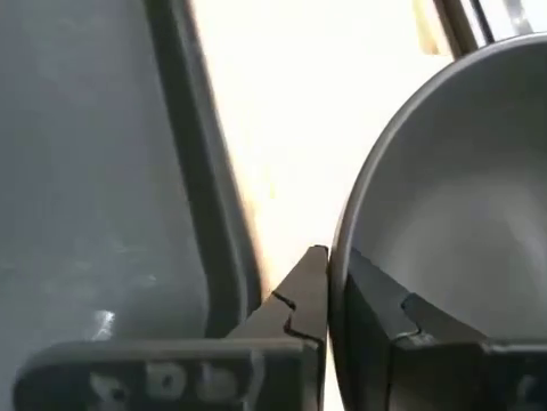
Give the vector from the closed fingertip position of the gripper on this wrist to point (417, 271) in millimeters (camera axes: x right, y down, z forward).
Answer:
(31, 4, 19)

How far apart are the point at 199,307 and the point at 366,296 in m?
0.13

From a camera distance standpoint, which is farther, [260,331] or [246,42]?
[246,42]

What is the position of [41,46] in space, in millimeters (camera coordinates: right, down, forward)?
(-110, -76, 186)

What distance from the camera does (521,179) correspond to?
130mm

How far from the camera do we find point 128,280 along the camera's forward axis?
0.19 metres

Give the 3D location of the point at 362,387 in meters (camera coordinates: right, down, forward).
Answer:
(0.019, 0.038, 0.077)

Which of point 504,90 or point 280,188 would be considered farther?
point 280,188

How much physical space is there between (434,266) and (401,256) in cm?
1.4

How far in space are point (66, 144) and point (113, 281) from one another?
7.1cm

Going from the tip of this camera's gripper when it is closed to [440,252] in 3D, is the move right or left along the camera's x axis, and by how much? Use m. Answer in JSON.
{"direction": "right", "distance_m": 0.040}

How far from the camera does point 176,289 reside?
190 millimetres

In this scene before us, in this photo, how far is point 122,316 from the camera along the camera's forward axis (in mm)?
181

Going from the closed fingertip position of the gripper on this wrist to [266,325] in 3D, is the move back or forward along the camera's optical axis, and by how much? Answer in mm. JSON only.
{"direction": "back", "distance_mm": 44}

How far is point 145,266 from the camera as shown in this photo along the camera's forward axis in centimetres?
19.0

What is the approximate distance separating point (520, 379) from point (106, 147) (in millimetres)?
200

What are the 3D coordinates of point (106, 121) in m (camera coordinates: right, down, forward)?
(-0.084, -0.042, 0.194)

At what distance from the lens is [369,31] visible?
216mm

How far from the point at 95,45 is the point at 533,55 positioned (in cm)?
18.9

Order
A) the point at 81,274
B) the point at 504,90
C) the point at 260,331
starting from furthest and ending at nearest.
1. the point at 81,274
2. the point at 504,90
3. the point at 260,331

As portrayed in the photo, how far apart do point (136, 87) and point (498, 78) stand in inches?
6.54

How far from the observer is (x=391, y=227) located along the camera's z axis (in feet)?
0.41

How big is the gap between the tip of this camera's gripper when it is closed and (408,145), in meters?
0.04

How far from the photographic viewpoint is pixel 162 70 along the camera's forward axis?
0.20 metres

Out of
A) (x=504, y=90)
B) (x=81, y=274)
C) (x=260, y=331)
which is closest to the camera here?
(x=260, y=331)

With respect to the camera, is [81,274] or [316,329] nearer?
[316,329]

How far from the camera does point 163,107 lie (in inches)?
7.93
